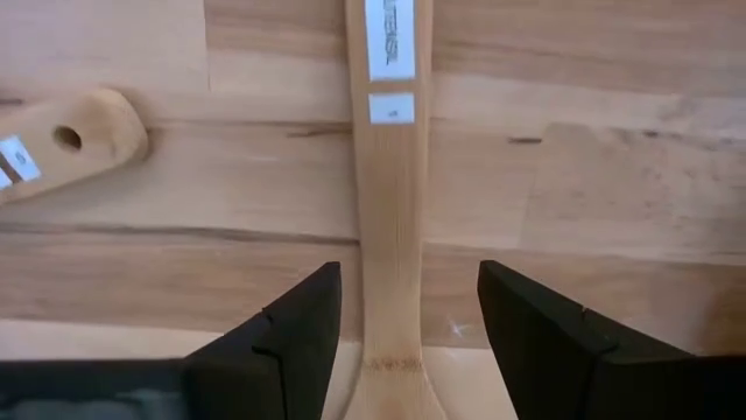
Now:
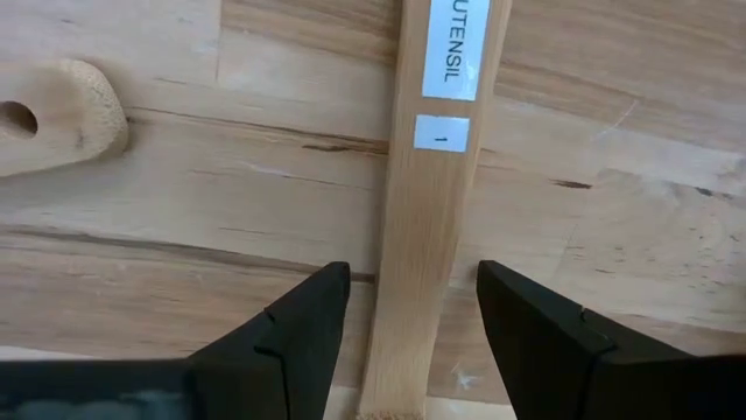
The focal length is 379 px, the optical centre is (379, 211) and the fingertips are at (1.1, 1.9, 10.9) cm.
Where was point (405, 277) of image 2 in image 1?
[384, 240]
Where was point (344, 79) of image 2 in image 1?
[311, 75]
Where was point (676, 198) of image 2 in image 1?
[624, 143]
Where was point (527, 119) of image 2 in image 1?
[473, 88]
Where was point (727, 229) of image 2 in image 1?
[681, 166]
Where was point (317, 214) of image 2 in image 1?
[306, 190]
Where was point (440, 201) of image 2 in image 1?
[401, 169]
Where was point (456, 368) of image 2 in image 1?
[447, 319]
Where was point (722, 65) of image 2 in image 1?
[641, 21]
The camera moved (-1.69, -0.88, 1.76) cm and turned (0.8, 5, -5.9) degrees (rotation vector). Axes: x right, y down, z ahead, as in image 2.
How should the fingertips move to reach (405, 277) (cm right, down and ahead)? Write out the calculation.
Match in image 1: (384, 240)
Lens distortion: small
With the camera's turn undone = (384, 240) rotated by (-0.8, -5, 5.9) degrees = (348, 244)
Shift in x = 348 − 405 = -57 px
Pixels from centre = 348 − 379 = -31 px
Depth = (focal length × move right − pixels from centre × move ahead) / shift = (379 × (-1.69) − (-31) × 1.76) / (-57) = (-640.51 − (-54.56)) / (-57) = -585.95 / (-57) = 10.3 cm
Right of the camera = (x − centre x) × depth / focal length = (405 − 379) × 10.3 / 379 = 0.7 cm
Down from the camera = (y − centre y) × depth / focal length = (277 − 211) × 10.3 / 379 = 1.8 cm
From the fingertips = (right, down, depth) − fingertips = (0.7, 1.8, 10.3) − (1.1, 1.9, 10.9) = (-0.4, -0.1, -0.6) cm
Between the fingers? yes
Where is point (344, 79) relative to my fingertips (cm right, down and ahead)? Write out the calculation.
Match in image 1: (311, 75)
Lens distortion: small
With the camera's turn undone = (311, 75) rotated by (-0.8, -5, 5.9) degrees = (291, 70)
Shift in x = 291 − 344 = -53 px
Pixels from centre = 291 − 379 = -88 px
Depth = (focal length × move right − pixels from centre × move ahead) / shift = (379 × (-1.69) − (-88) × 1.76) / (-53) = (-640.51 − (-154.88)) / (-53) = -485.63 / (-53) = 9.2 cm
Right of the camera = (x − centre x) × depth / focal length = (344 − 379) × 9.2 / 379 = -0.8 cm
Down from the camera = (y − centre y) × depth / focal length = (79 − 211) × 9.2 / 379 = -3.2 cm
From the fingertips = (right, down, depth) − fingertips = (-0.8, -3.2, 9.2) − (1.1, 1.9, 10.9) = (-1.9, -5.1, -1.7) cm
Between the fingers? no
